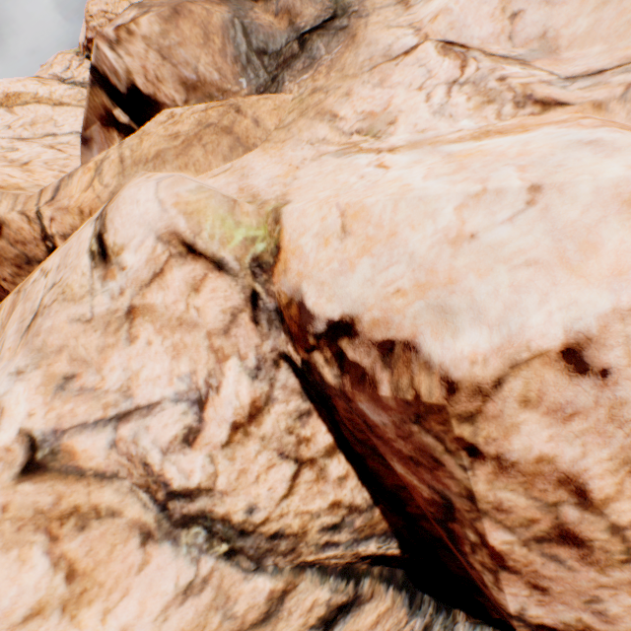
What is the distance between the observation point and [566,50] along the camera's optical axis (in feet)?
17.5

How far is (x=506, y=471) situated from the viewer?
318cm

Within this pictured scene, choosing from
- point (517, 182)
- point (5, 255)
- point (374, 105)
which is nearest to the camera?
point (517, 182)

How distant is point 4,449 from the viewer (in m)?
4.86

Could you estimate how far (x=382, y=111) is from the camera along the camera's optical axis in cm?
612

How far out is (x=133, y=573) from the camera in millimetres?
4934

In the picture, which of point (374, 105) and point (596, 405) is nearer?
point (596, 405)

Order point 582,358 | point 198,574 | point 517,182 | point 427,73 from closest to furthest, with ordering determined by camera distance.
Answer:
point 582,358
point 517,182
point 198,574
point 427,73

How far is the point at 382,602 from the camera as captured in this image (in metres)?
7.01

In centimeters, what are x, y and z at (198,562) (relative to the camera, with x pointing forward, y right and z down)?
(530, -196, 415)

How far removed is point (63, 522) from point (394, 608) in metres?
7.08

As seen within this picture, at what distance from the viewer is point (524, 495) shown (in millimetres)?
3260

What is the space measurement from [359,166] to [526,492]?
508cm

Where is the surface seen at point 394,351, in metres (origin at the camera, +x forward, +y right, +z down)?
(3.84, 0.97, 0.44)

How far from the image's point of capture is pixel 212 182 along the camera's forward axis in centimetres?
758

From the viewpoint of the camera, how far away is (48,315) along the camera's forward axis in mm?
5648

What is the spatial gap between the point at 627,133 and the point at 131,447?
24.8 ft

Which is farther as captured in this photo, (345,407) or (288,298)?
(288,298)

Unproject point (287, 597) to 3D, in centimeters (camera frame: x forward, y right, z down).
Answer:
(595, -53, 533)

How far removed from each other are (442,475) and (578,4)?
25.9ft

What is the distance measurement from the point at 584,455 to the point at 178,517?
18.9ft

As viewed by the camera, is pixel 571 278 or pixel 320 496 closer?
pixel 571 278

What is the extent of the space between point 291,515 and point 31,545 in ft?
12.6
